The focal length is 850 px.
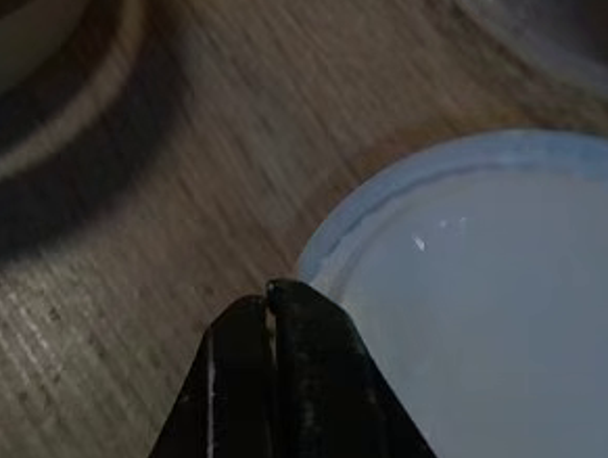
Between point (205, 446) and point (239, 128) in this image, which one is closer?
point (205, 446)

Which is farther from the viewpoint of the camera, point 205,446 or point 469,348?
point 469,348

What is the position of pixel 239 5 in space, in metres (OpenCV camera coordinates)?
(-0.012, -0.041, 0.152)

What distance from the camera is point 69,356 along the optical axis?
12.1 centimetres

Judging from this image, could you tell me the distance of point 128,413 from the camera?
119mm

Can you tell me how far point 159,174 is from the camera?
13.5cm

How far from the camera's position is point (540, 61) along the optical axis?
15.3 cm

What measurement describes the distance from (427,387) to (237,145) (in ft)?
0.161

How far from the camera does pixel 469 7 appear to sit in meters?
0.151

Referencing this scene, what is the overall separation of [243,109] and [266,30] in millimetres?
18

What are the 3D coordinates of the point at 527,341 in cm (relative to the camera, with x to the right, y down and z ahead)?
(3.2, 1.6, 12.9)

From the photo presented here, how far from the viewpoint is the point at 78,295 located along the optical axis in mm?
125

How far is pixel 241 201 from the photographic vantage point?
0.135m

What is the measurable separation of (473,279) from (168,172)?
5.0 cm

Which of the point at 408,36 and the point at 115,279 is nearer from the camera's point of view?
the point at 115,279

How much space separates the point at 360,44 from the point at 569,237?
0.159 ft

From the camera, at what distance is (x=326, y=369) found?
0.280 feet

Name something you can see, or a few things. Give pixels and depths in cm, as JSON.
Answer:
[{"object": "white lid", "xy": [592, 396], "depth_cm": 12.8}]
